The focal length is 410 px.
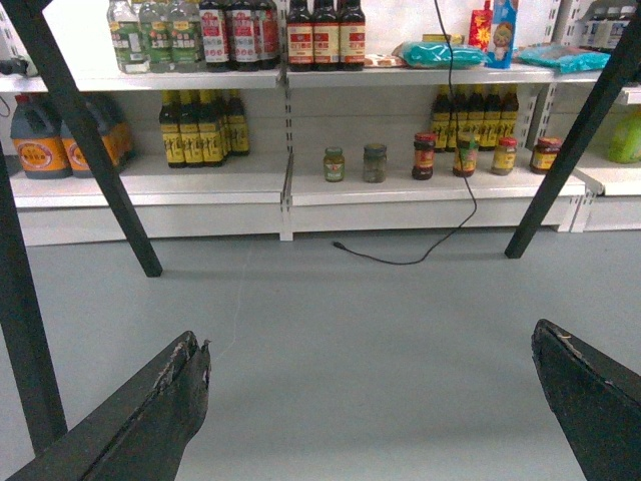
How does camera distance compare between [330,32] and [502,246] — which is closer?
[330,32]

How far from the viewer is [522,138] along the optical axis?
5.118 feet

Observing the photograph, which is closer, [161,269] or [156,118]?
[161,269]

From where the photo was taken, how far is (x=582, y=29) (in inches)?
53.36

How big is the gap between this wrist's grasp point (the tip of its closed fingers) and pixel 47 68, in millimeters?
806

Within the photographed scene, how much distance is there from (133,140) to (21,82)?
1.364ft

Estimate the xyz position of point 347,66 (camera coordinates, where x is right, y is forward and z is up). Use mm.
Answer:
(58, 1105, 494)

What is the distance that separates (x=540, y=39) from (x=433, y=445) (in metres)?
1.403

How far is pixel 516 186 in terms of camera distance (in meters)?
1.216

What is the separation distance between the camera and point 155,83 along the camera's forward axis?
107.3 centimetres

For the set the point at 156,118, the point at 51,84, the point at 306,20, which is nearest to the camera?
the point at 51,84

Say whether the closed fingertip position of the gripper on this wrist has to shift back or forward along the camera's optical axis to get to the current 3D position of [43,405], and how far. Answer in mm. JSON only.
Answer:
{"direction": "forward", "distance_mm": 479}

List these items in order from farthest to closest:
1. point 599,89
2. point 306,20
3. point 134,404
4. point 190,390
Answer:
1. point 306,20
2. point 599,89
3. point 190,390
4. point 134,404

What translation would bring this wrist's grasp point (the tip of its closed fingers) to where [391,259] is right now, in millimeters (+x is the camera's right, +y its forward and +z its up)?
(183, 1089, -15)

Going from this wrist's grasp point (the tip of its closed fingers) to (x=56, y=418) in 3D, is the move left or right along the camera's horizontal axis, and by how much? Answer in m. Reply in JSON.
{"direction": "left", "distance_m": 0.413}

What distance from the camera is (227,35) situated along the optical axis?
3.678 ft

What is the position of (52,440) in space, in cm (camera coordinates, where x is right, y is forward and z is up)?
(-40.9, 59.9, -29.3)

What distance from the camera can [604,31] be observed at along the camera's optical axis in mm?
1246

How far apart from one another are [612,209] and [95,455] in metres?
1.558

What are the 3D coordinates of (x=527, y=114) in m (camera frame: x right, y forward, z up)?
(0.767, 1.516, 0.500)

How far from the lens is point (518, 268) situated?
114.6 cm

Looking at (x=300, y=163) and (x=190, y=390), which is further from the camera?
(x=300, y=163)

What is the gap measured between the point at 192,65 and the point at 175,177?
1.141 ft

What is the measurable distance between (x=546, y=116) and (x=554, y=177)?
657mm

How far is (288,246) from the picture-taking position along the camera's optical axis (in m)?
1.252

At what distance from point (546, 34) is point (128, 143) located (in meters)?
1.513

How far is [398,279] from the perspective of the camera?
1.096 metres
